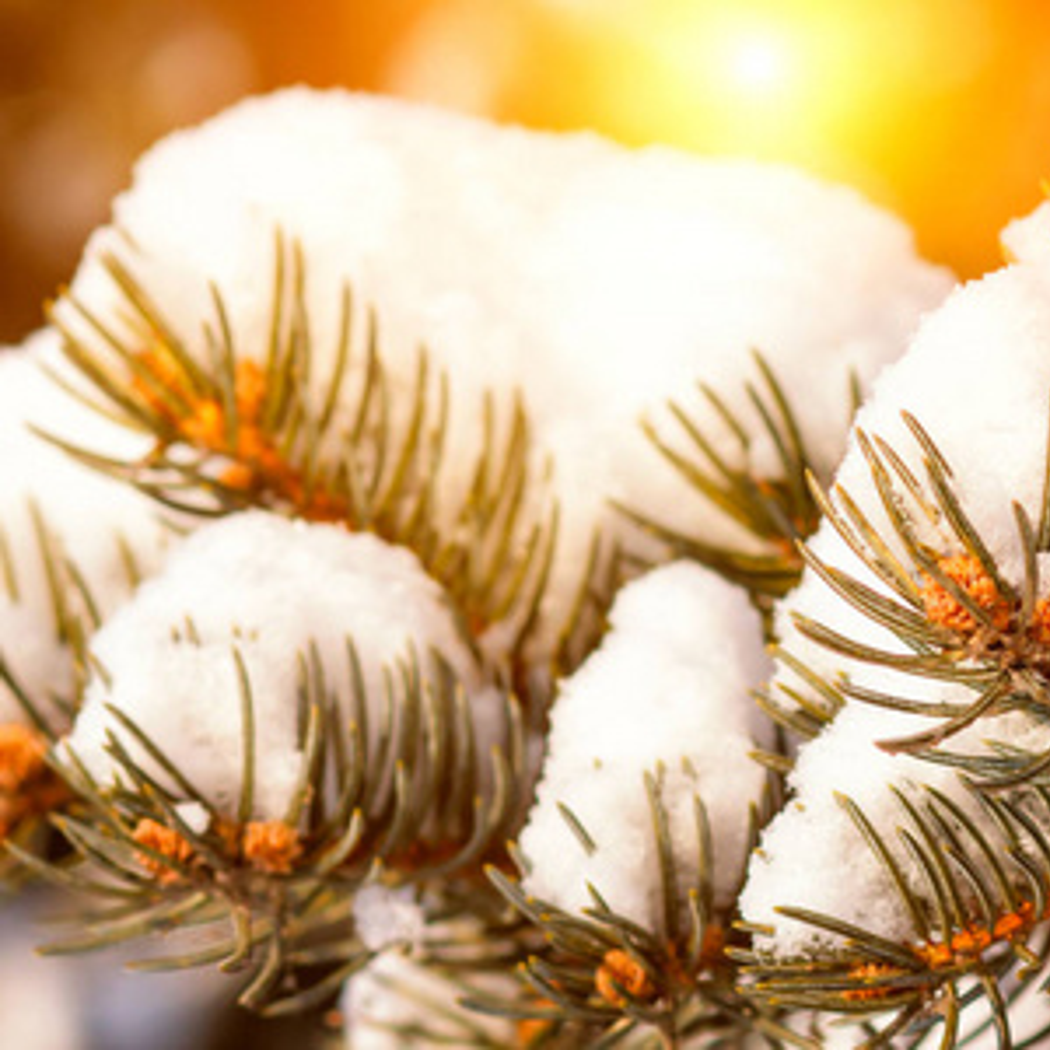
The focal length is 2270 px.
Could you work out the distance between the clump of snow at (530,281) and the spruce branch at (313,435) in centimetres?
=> Around 5 centimeters.
